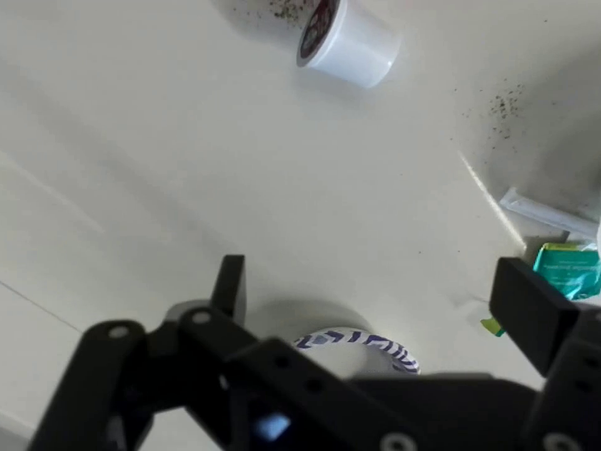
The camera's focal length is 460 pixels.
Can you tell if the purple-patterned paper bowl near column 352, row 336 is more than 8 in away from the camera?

Yes.

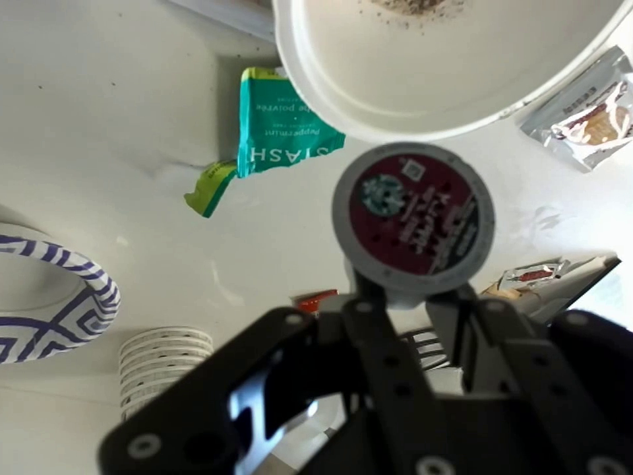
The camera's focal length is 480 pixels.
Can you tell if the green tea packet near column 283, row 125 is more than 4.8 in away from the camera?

Yes.

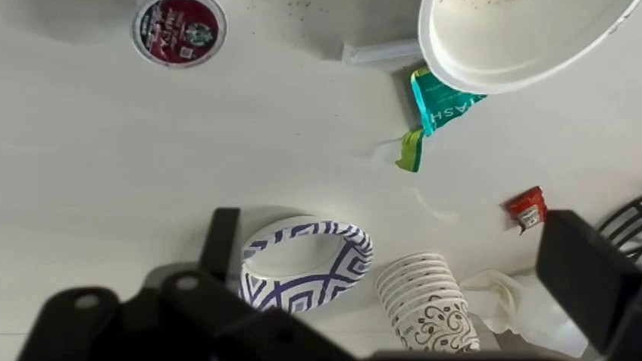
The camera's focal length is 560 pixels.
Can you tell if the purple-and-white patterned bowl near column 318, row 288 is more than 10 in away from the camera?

Yes.

